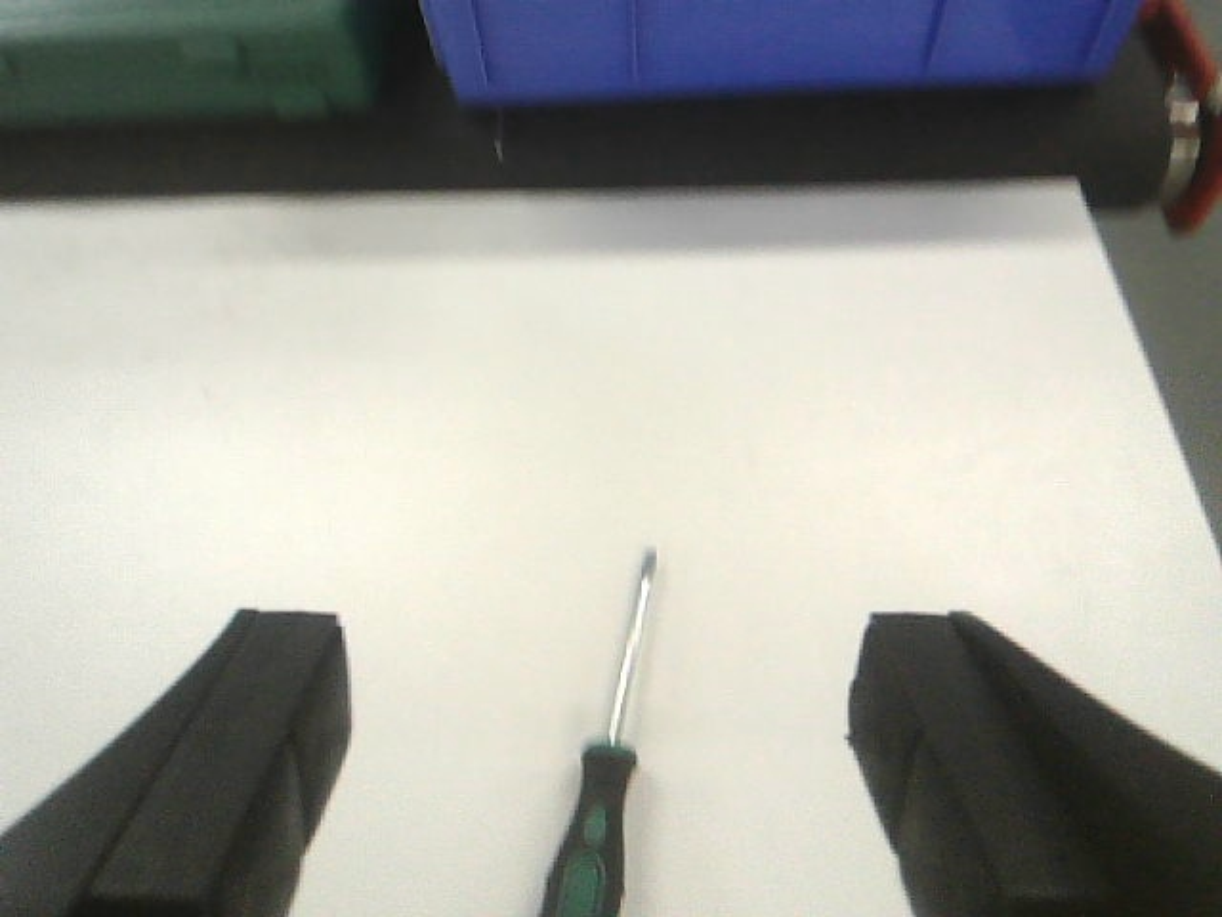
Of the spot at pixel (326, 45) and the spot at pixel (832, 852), the spot at pixel (832, 852) is lower.
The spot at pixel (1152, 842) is 0.362 m above the work surface.
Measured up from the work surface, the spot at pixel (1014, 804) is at 0.353 m.
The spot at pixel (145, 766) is 0.357 m above the work surface.
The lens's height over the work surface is 0.439 m.
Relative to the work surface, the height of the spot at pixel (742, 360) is 0.000 m.
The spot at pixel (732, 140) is 0.030 m above the work surface.
